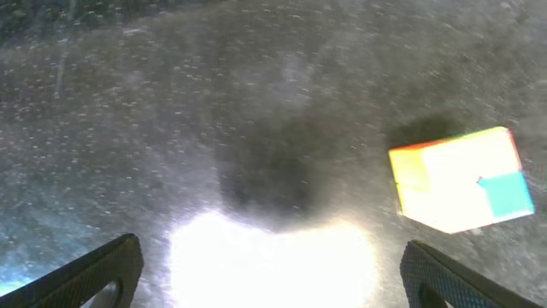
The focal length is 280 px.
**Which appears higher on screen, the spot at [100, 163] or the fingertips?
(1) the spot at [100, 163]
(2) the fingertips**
(1) the spot at [100, 163]

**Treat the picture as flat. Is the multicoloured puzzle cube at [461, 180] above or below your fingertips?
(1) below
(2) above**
(2) above

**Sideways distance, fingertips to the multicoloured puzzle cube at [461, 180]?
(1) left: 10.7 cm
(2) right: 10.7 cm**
(2) right: 10.7 cm

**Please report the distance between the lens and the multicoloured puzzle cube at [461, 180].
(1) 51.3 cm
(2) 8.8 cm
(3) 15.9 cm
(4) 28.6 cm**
(3) 15.9 cm

